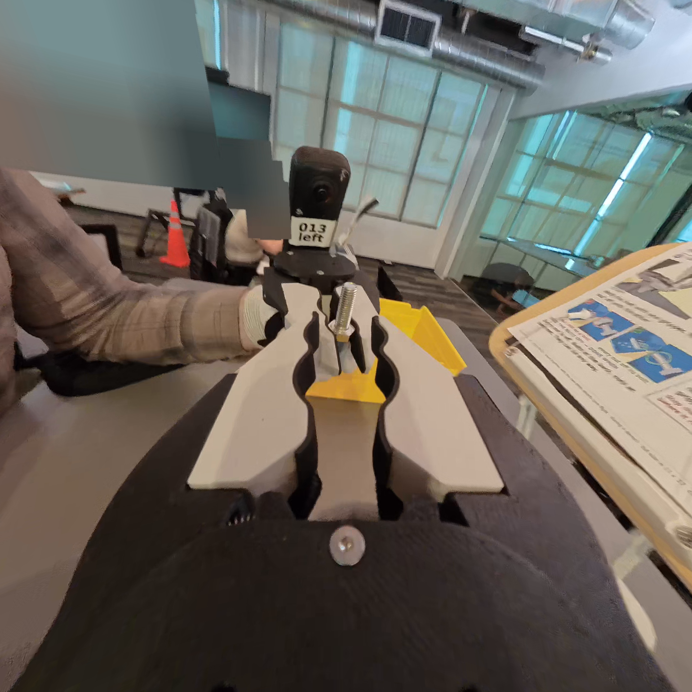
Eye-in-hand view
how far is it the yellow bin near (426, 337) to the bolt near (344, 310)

0.418 meters.

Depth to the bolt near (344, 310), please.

0.177 meters.

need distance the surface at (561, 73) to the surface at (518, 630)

5.202 meters.

